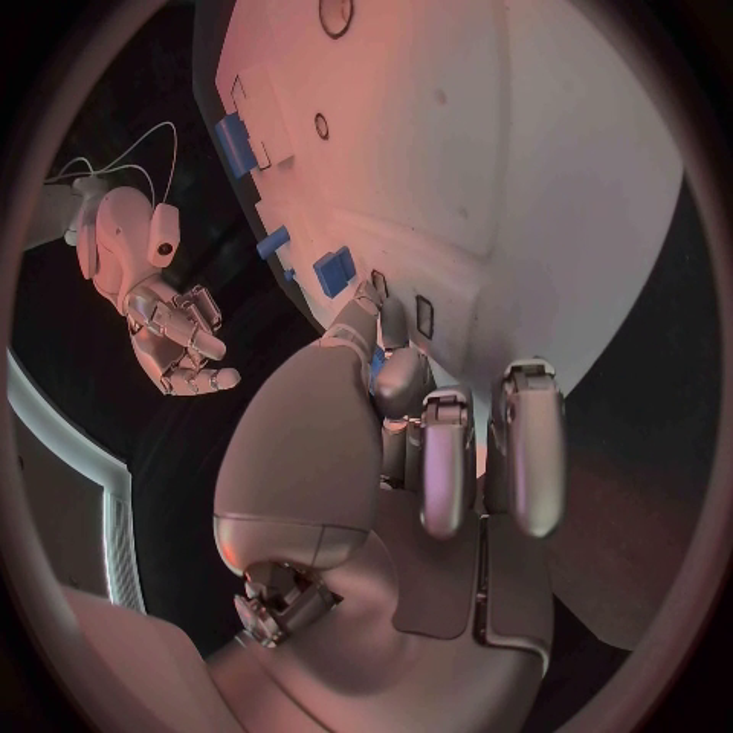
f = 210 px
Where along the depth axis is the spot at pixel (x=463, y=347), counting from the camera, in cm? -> approx. 10.0 centimeters
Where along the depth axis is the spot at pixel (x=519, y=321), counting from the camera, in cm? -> approx. 6.6 centimeters
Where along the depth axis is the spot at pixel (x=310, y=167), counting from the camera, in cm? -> approx. 11.1 centimeters
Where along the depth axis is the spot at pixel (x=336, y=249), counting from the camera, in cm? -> approx. 15.4 centimeters
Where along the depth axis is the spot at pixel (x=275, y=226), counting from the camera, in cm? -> approx. 24.1 centimeters
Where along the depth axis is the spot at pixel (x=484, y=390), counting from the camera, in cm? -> approx. 10.3 centimeters
